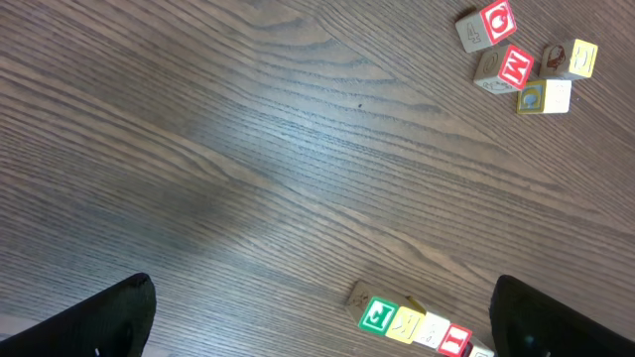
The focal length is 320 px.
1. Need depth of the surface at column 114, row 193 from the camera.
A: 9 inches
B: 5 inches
A: 9 inches
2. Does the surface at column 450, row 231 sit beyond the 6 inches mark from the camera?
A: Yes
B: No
A: Yes
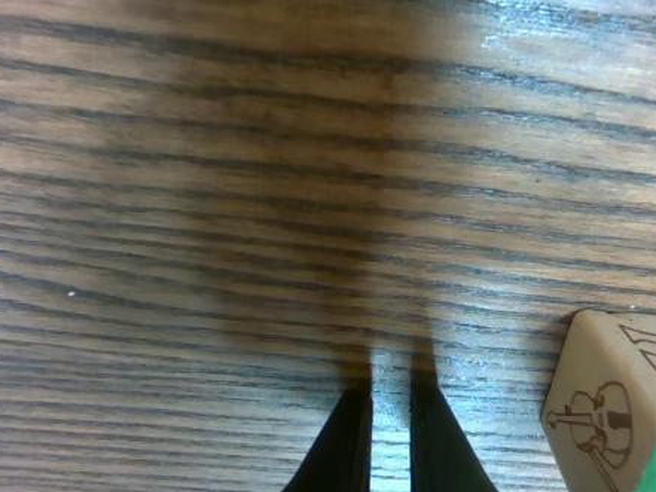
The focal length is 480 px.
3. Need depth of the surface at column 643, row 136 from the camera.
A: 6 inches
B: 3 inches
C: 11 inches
B: 3 inches
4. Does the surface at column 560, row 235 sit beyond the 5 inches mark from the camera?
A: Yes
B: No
B: No
